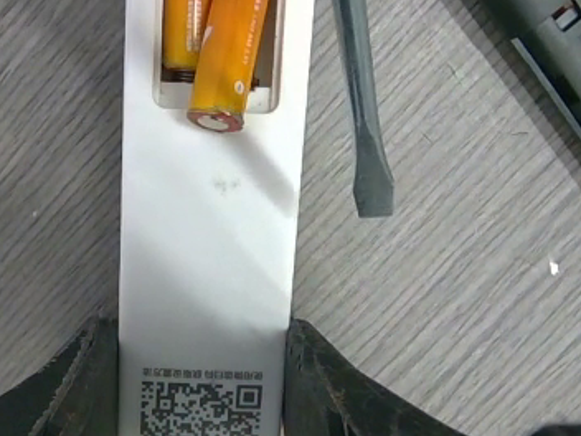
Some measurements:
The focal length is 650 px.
shallower of the point at (489, 294) and the point at (195, 251): the point at (195, 251)
the point at (502, 298) distance from viewpoint: 6.3 in
the point at (256, 147) camera depth: 4.9 in
estimated depth of the point at (438, 426): 3.4 in
the point at (332, 408) camera depth: 3.6 in
the point at (520, 430) depth (from camera): 6.6 in
